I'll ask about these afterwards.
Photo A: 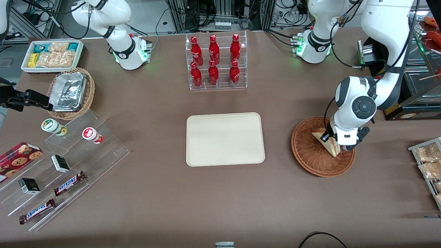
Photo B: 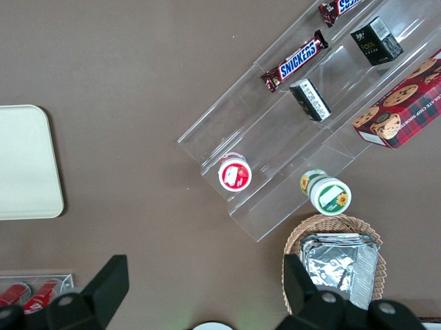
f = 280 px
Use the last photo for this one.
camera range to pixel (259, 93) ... 23 inches
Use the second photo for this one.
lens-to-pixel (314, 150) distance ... 20 inches
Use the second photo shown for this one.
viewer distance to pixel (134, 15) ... 21 inches
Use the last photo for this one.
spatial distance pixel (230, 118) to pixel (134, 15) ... 11 inches
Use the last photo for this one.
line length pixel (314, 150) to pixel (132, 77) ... 15 inches
